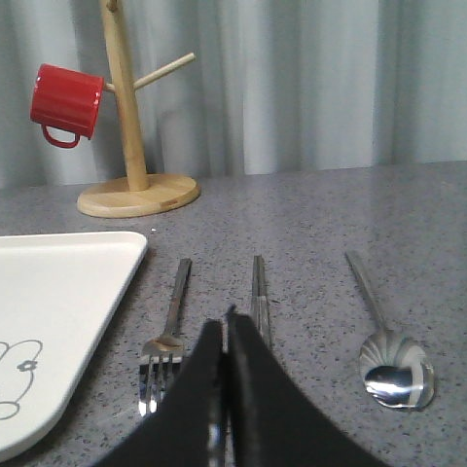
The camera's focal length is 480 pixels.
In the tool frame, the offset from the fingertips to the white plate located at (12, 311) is 15.7 cm to the left, 11.5 cm down and 21.0 cm forward.
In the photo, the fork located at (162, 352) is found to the left of the gripper.
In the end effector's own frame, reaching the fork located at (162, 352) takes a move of 3.5 cm to the left, 8.9 cm down and 12.4 cm forward.
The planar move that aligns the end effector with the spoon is 8.8 cm to the right and 9.0 cm down.
